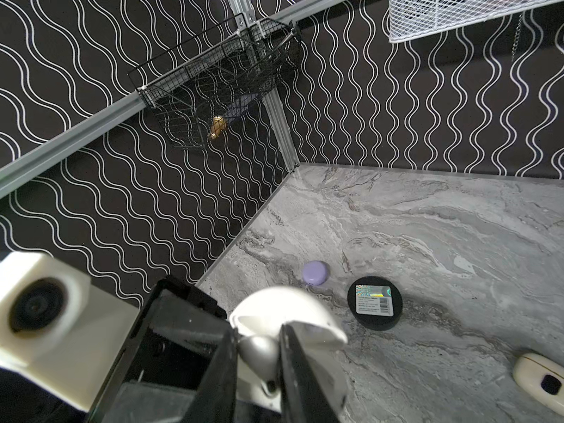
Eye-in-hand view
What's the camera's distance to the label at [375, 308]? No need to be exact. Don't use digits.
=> Forty centimetres
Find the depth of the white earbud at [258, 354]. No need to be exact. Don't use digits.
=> Nine centimetres
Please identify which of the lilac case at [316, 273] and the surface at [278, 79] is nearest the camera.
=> The lilac case at [316, 273]
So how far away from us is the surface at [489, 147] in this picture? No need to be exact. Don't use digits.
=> Fifty-five centimetres
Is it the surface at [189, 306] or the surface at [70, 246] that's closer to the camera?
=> The surface at [189, 306]
